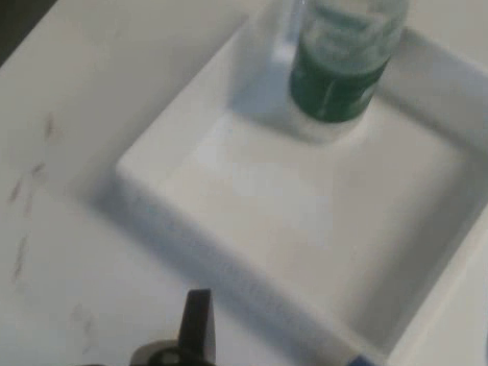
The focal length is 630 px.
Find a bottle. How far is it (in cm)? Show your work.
Position in the image: (354, 19)
Edges: (302, 26), (392, 52)
Apparent size = sqrt((392 - 302)**2 + (52 - 26)**2) = 94 px
Real size ~ 5.7 cm
Distance from the camera = focal length * real size / apparent size = 630 * 5.7 / 94 = 38.2 cm
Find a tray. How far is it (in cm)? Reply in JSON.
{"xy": [335, 237], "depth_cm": 45.6}
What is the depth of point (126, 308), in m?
0.435
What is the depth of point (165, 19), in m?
0.531
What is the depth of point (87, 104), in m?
0.497
